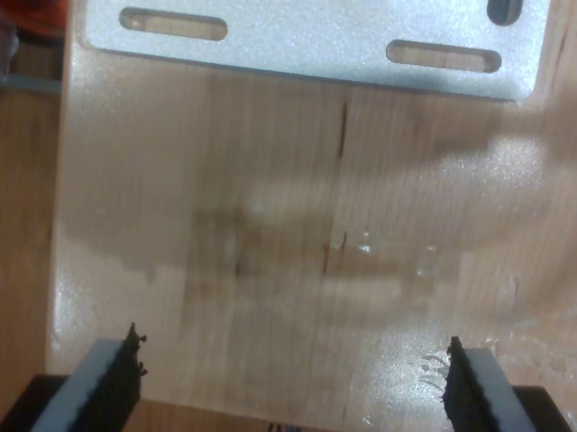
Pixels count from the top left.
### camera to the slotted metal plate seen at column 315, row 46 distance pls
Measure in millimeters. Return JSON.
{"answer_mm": 161}

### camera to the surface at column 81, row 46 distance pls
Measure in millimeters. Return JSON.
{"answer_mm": 169}

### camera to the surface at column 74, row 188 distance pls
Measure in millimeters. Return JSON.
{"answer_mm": 177}

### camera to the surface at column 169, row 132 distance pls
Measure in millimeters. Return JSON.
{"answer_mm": 171}

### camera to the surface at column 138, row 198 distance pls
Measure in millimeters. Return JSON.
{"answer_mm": 175}

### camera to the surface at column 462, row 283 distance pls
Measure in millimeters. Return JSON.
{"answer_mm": 171}

